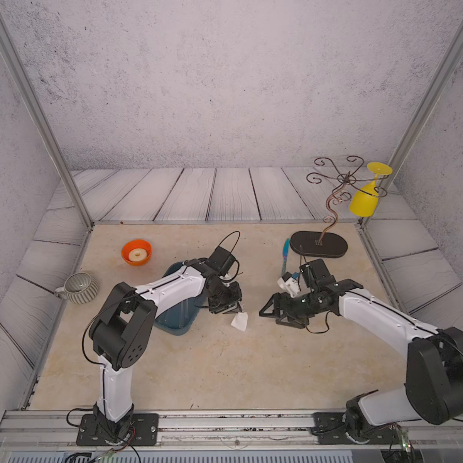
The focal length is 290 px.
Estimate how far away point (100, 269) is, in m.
1.089
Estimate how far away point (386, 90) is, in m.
0.879
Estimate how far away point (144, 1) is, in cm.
72.2
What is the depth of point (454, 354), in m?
0.466
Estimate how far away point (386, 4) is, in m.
0.725
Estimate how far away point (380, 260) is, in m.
1.158
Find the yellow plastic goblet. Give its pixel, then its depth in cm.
(364, 202), 98.8 cm
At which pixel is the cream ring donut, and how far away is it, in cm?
(135, 254), 107.6 cm
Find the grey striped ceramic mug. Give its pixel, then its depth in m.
(73, 289), 1.008 m
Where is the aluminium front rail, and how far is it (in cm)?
(237, 431), 75.6 cm
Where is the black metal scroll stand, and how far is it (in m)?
(325, 244), 1.129 m
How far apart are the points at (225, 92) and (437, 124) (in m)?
0.647
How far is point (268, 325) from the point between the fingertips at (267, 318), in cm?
10.6
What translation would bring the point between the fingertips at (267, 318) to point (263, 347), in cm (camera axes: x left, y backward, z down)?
0.5, -4.5, 10.2
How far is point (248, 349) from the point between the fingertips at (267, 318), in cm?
12.4
